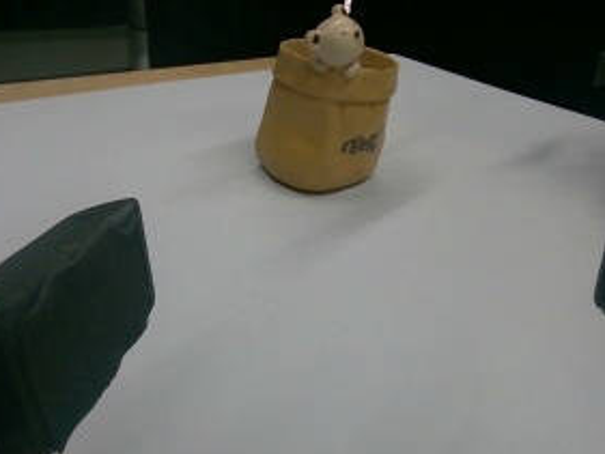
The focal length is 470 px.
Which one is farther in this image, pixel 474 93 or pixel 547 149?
pixel 474 93

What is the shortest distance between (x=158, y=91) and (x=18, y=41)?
144.9 centimetres

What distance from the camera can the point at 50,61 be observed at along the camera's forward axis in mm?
1638

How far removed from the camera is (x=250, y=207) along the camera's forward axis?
27.4 cm

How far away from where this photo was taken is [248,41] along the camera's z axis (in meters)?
2.593

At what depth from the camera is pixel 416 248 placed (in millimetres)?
258

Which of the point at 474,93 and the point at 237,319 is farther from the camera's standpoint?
the point at 474,93

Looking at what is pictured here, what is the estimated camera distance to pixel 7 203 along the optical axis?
248 mm

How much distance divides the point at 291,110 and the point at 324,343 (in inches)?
5.67

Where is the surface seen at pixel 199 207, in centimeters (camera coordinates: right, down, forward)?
(-5.7, -1.1, 26.7)

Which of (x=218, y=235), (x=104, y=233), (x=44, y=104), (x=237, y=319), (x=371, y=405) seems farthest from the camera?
(x=44, y=104)

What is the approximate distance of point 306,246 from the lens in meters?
0.248

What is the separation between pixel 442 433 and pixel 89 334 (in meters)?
0.133

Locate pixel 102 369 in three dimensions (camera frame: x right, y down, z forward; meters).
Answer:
(-0.030, 0.021, 0.072)

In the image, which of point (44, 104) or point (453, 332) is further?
point (44, 104)

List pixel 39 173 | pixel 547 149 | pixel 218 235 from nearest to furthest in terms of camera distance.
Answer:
1. pixel 218 235
2. pixel 39 173
3. pixel 547 149

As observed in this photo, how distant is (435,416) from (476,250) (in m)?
0.125

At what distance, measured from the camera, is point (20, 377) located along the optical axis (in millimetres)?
58

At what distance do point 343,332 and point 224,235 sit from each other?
0.086 m

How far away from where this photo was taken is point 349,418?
0.160m

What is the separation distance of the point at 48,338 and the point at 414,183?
29.5cm

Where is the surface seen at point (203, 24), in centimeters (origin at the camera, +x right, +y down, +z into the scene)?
(-48.5, -100.3, 237.2)

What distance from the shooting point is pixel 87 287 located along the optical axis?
69mm
